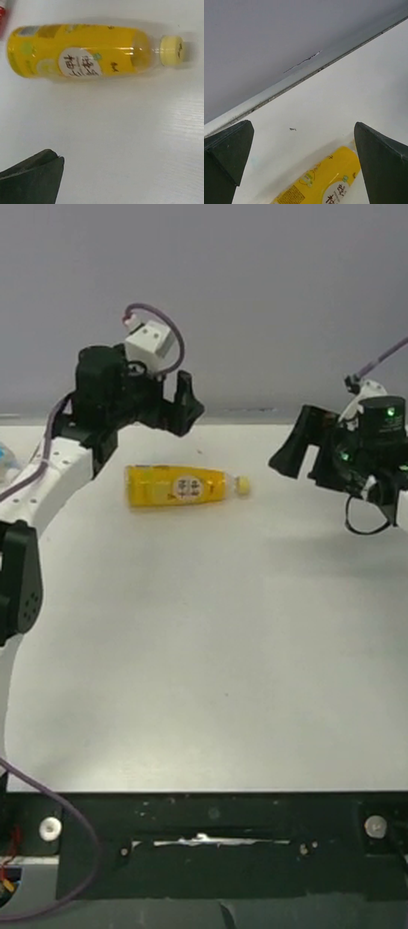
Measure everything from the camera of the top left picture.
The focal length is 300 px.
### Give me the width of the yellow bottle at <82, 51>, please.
The yellow bottle at <82, 51>: about 5.8 centimetres.

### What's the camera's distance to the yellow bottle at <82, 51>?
Estimated at 32.2 centimetres.

